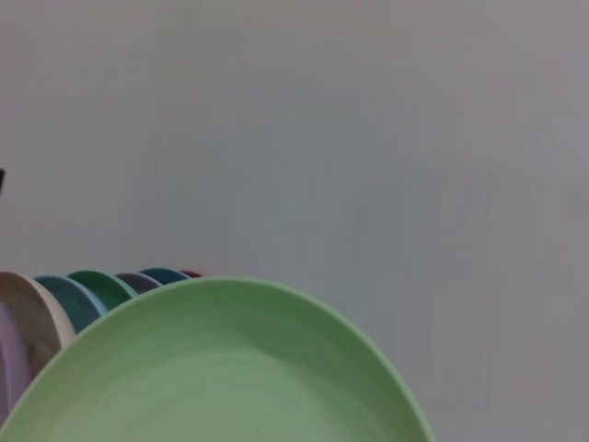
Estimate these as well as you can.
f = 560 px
1. If I'm looking through this camera, how far away is the plain grey wall located at (368,139) in m? It may not be in the frame, in which case answer 'not visible'.
Approx. 0.477 m
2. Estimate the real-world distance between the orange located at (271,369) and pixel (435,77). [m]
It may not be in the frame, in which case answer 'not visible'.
not visible
